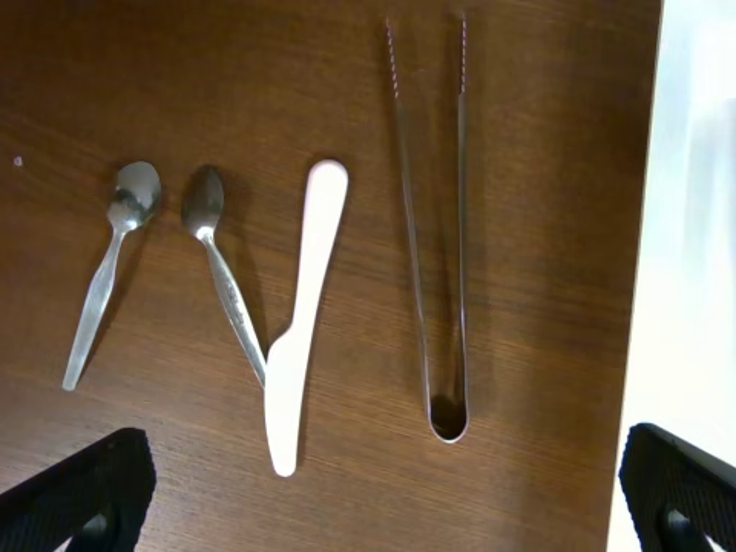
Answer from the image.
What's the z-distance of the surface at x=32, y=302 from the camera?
0.300 m
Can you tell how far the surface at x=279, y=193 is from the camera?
0.284 m
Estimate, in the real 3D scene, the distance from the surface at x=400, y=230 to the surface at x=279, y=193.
0.072 m
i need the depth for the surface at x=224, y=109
0.290 m
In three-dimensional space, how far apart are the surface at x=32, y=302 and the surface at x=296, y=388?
0.166 m
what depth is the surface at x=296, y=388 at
0.278 m
